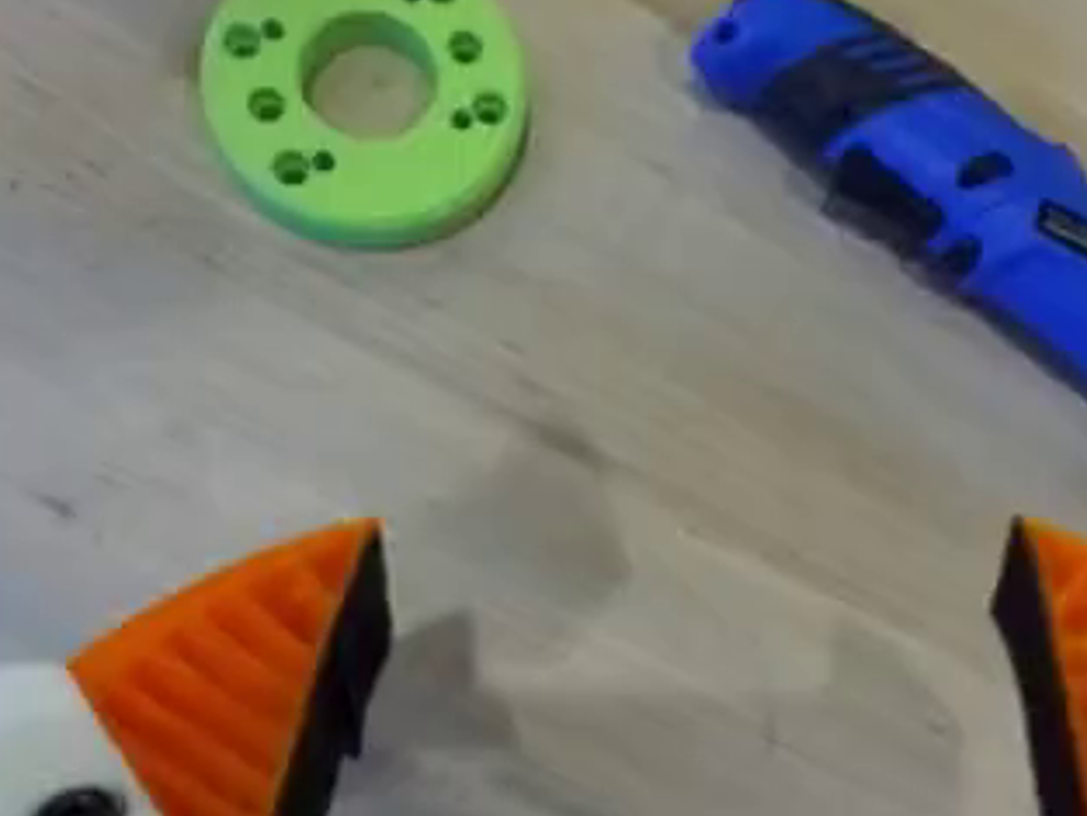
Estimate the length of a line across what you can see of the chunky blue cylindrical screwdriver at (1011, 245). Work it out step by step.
Actual size ~ 5.2 cm
Edge pixels: (971, 301), (1075, 158)
Size in the image = sqrt((1075 - 971)**2 + (301 - 158)**2) = 177 px
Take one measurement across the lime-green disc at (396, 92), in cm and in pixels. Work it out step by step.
Actual size ~ 8.8 cm
Edge pixels: (203, 92), (526, 92)
Size in the image = 526 - 203 = 323 px
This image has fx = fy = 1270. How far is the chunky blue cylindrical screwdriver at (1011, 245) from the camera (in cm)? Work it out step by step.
Distance = focal length * actual size / size in the image = 1270 * 5.2 / 177 = 37.3 cm
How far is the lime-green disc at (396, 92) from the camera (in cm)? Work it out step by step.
Distance = focal length * actual size / size in the image = 1270 * 8.8 / 323 = 34.6 cm
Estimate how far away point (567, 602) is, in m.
0.362
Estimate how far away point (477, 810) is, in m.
0.347
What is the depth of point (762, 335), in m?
0.387
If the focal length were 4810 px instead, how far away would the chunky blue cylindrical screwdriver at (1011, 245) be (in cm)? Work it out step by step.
Distance = focal length * actual size / size in the image = 4810 * 5.2 / 177 = 141.3 cm
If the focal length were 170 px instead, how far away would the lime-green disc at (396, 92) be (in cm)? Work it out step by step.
Distance = focal length * actual size / size in the image = 170 * 8.8 / 323 = 4.6 cm
